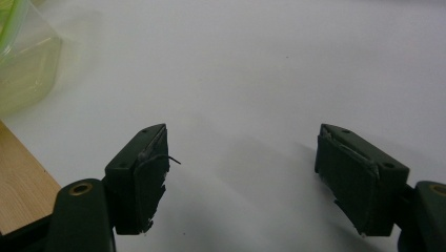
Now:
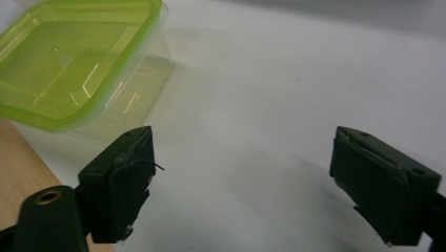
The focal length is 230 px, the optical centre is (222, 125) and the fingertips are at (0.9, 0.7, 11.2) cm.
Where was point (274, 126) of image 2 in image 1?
[264, 111]
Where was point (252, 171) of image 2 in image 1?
[244, 158]
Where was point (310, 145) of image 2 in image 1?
[301, 129]
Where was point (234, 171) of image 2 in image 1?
[225, 158]
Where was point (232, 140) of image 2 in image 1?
[223, 126]
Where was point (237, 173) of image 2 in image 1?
[228, 160]
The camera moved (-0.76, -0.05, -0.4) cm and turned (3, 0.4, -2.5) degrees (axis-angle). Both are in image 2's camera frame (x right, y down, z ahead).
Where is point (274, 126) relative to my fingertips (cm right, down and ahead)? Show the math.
In image 1: (264, 111)
Lens distortion: small
Corrected for the turn = (264, 111) rotated by (-3, -0.4, 2.5) degrees = (263, 125)
Shift in x = 263 - 274 = -11 px
Pixels from centre = 263 - 222 = 41 px
Depth = (focal length · move right - pixels from centre · move ahead) / shift = (230 · (-0.76) - 41 · (-0.4)) / (-11) = (-174.8 - (-16.4)) / (-11) = -158.4 / (-11) = 14.4 cm
Right of the camera = (x - centre x) · depth / focal length = (274 - 222) · 14.4 / 230 = 3.3 cm
Down from the camera = (y - centre y) · depth / focal length = (126 - 125) · 14.4 / 230 = 0.1 cm
From the fingertips = (right, down, depth) - fingertips = (3.3, 0.1, 14.4) - (0.9, 0.7, 11.2) = (2.4, -0.6, 3.2) cm
Would the fingertips close on that exact spot? no
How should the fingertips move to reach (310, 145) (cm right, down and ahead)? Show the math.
In image 1: (301, 129)
Lens distortion: small
Corrected for the turn = (301, 129) rotated by (-3, -0.4, 2.5) degrees = (299, 144)
Shift in x = 299 - 310 = -11 px
Pixels from centre = 299 - 222 = 77 px
Depth = (focal length · move right - pixels from centre · move ahead) / shift = (230 · (-0.76) - 77 · (-0.4)) / (-11) = (-174.8 - (-30.8)) / (-11) = -144 / (-11) = 13.1 cm
Right of the camera = (x - centre x) · depth / focal length = (310 - 222) · 13.1 / 230 = 5.0 cm
Down from the camera = (y - centre y) · depth / focal length = (145 - 125) · 13.1 / 230 = 1.1 cm
From the fingertips = (right, down, depth) - fingertips = (5.0, 1.1, 13.1) - (0.9, 0.7, 11.2) = (4.1, 0.4, 1.9) cm
Would the fingertips close on that exact spot? no
